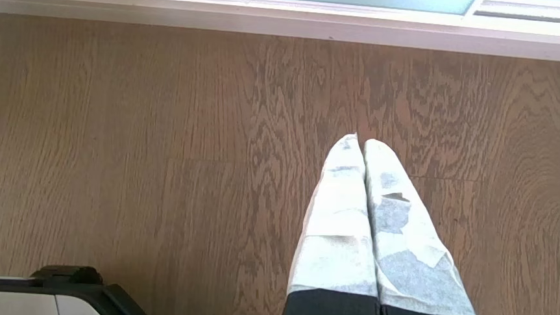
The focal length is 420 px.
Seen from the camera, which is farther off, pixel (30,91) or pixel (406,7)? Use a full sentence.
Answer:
Between pixel (406,7) and pixel (30,91), the one that lies farther from the camera is pixel (30,91).
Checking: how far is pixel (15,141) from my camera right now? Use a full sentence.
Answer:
Seen from the camera, pixel (15,141) lies at a depth of 0.711 m.
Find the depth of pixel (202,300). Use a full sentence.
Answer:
The camera depth at pixel (202,300) is 0.647 m.
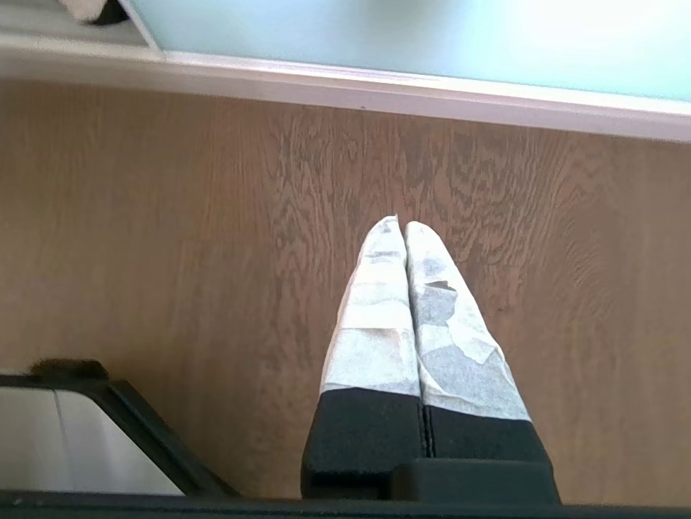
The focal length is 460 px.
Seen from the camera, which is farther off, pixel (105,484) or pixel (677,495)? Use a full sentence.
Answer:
Between pixel (677,495) and pixel (105,484), the one that lies farther from the camera is pixel (677,495).
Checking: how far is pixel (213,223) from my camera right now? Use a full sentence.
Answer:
Seen from the camera, pixel (213,223) lies at a depth of 0.681 m.
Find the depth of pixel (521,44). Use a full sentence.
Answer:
The camera depth at pixel (521,44) is 0.549 m.
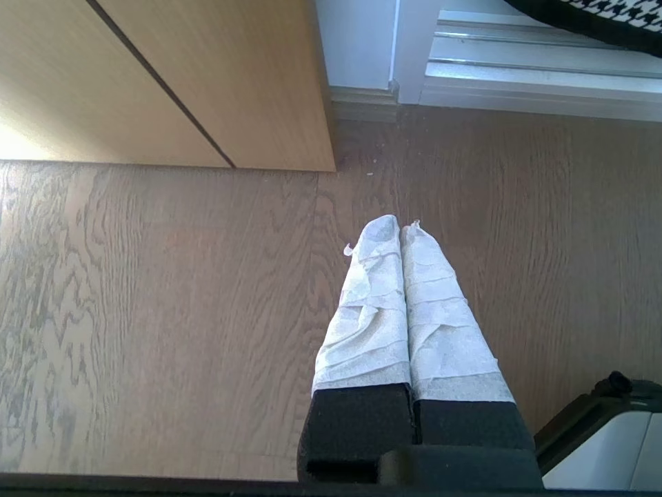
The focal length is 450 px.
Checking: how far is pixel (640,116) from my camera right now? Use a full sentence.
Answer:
Seen from the camera, pixel (640,116) lies at a depth of 0.682 m.
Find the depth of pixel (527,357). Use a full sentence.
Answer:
The camera depth at pixel (527,357) is 0.648 m.
